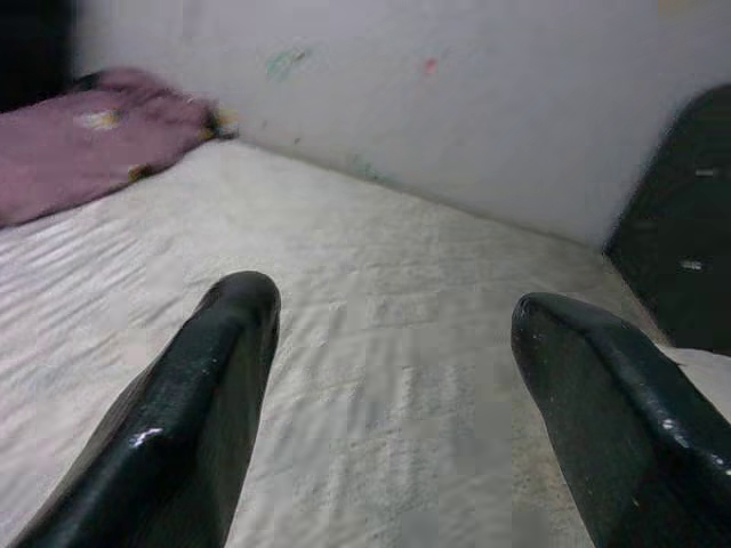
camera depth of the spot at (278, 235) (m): 1.023
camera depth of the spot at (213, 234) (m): 0.957
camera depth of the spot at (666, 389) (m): 0.063
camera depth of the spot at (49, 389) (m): 0.544
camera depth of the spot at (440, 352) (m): 0.802
